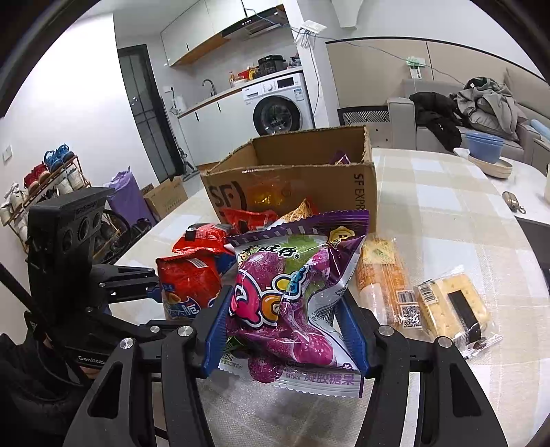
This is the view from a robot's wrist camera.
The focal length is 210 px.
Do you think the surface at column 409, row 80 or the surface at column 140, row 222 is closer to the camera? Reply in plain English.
That would be the surface at column 140, row 222.
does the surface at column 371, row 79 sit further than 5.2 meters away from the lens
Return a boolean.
False
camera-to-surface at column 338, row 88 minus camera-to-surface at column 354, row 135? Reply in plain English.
The surface at column 338, row 88 is 2.12 meters farther back.
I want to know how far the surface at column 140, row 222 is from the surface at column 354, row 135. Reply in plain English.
Close to 1.30 meters.
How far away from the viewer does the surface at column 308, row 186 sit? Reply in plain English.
I'd estimate 0.23 meters.
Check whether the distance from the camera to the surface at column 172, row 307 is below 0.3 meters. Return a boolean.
True
